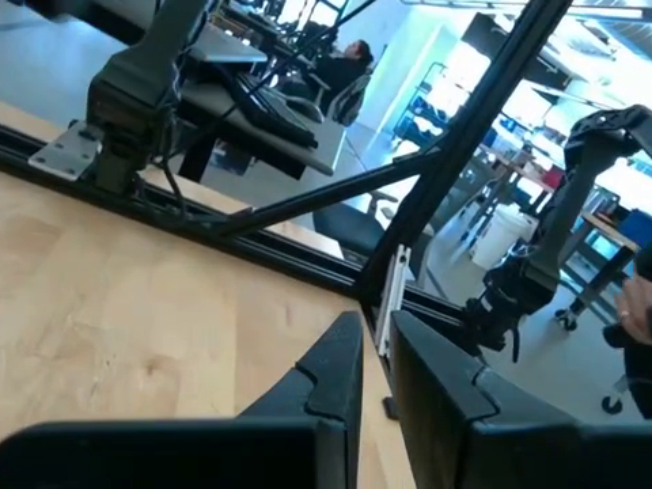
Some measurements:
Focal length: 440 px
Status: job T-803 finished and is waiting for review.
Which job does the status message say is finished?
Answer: Job T-803
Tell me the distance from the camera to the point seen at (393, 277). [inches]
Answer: 23.0
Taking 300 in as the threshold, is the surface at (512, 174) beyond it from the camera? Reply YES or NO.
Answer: NO
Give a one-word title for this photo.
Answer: Workshop
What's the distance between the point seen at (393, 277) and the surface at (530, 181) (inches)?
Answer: 156.4
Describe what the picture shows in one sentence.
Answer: A tilted view past two black gripper fingers shows a light wooden tabletop edged with a black metal frame, with black robot arms, desks and people in a bright workspace beyond.
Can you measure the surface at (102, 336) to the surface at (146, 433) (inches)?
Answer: 14.5
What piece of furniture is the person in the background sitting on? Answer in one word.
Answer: Chair
